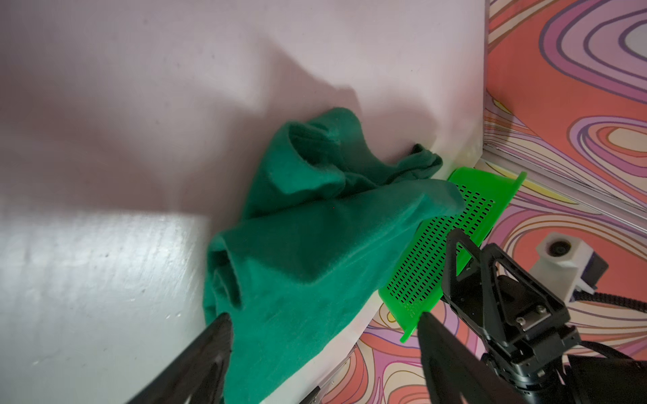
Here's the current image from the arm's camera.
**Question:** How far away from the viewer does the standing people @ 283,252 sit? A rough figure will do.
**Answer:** Not found.

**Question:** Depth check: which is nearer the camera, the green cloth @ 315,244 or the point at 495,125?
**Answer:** The green cloth @ 315,244.

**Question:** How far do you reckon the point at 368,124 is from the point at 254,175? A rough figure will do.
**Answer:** Roughly 0.09 metres.

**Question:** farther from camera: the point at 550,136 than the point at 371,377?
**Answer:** No.

